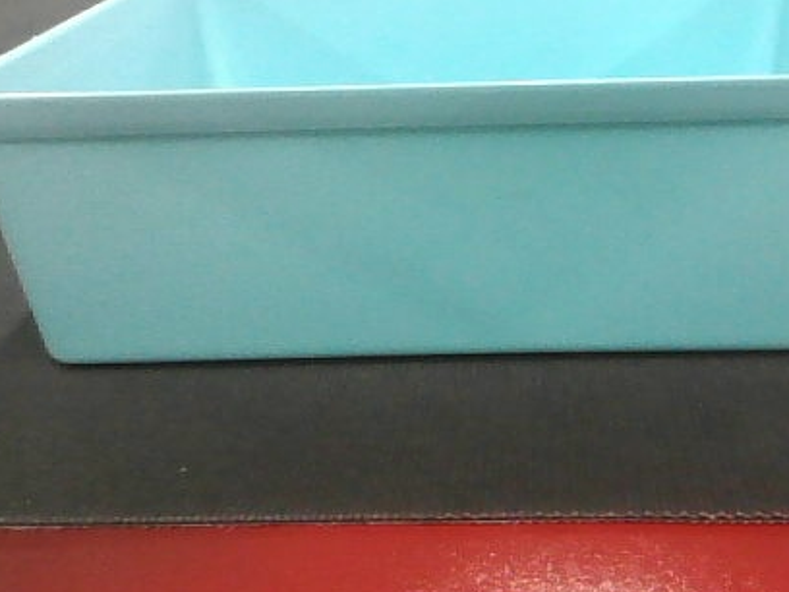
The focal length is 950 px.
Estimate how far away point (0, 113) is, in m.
0.285
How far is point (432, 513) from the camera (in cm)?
26.1
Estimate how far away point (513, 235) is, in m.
0.308
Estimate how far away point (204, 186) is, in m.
0.300
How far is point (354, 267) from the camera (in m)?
0.314
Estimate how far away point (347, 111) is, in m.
0.286
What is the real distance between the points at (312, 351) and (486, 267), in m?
0.068
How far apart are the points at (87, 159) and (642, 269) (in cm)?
17.9
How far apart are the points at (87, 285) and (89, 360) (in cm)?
3.0
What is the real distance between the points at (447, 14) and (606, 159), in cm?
23.9
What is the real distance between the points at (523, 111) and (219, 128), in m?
0.093
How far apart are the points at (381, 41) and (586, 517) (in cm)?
32.2
